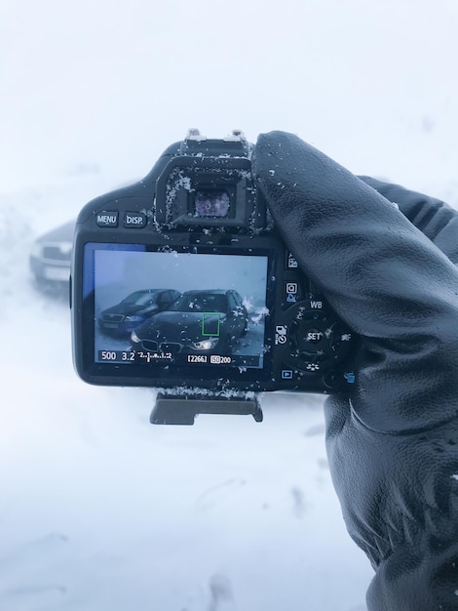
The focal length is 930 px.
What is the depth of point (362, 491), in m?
0.29
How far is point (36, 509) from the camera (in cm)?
41.8
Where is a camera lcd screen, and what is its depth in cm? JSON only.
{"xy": [176, 306], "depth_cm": 31.4}
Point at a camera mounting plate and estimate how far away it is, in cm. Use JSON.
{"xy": [201, 406], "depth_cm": 31.7}
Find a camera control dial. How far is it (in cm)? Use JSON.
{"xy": [313, 339], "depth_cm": 31.3}
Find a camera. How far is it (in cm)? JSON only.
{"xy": [200, 291], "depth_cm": 31.0}
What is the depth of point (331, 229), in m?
0.29
